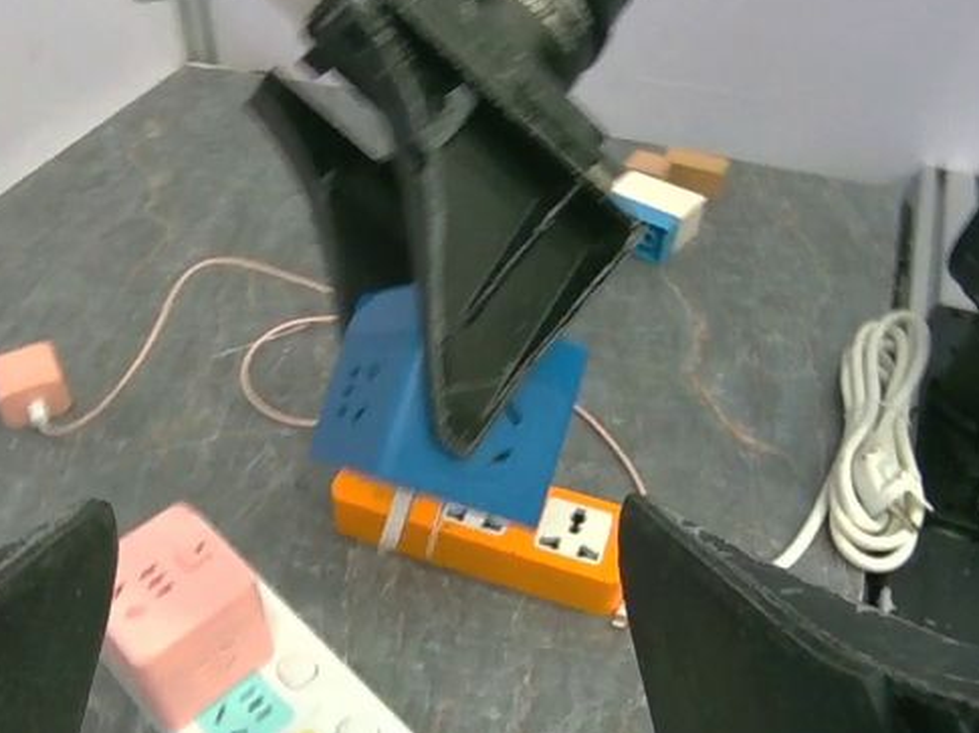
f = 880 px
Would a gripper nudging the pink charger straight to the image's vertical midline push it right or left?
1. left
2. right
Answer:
2.
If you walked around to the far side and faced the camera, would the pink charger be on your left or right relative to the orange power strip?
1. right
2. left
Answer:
1.
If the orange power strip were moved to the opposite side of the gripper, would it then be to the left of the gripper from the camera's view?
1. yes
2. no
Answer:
1.
